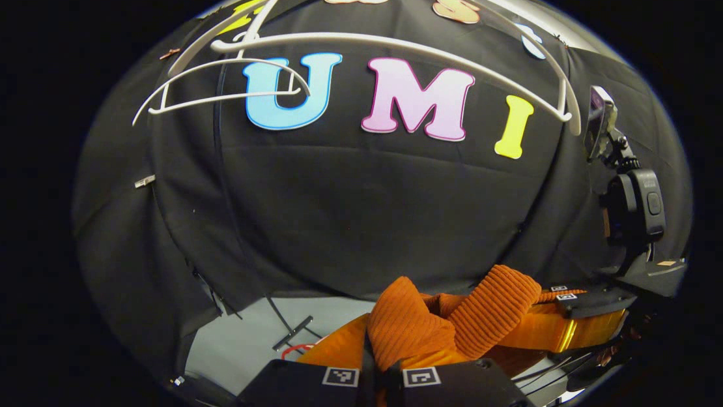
From the camera's point of view, is the spot at x=330, y=326 more than 20 inches away? Reply YES or NO.
YES
Which one's nearer, the spot at x=329, y=306 or the spot at x=522, y=156? Tell me briefly.
The spot at x=522, y=156 is the nearer one.
Quick one: depth of the spot at x=250, y=351? Tell me briefly.
Around 28.5 inches.
